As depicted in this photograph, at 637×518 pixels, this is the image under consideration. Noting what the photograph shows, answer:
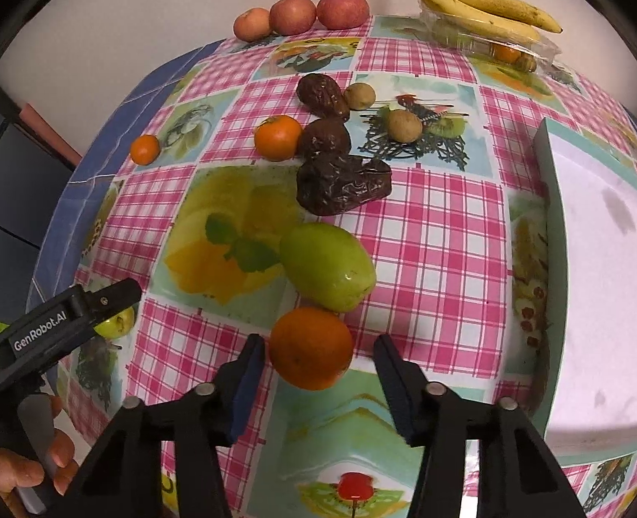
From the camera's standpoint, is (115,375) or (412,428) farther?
(115,375)

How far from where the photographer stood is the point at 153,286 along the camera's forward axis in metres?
0.172

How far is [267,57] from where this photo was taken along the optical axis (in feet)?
0.853

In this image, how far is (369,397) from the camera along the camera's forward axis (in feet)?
0.382

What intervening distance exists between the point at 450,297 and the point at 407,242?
4.0 centimetres

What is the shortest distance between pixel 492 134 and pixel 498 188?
59 millimetres

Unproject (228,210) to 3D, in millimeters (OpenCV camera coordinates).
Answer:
(-66, -36, 178)

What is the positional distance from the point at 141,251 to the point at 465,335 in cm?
24.9

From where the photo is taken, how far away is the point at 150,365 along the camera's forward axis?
149mm

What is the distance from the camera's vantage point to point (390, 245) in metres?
0.143

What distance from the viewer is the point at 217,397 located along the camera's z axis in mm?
68

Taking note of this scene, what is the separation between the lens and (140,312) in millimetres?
167

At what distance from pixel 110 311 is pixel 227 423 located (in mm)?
118

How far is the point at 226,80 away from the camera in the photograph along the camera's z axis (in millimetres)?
259

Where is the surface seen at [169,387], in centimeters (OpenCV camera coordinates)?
(-10.3, 8.7, 13.9)

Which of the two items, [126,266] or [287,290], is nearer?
[287,290]

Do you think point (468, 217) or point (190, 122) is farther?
point (190, 122)
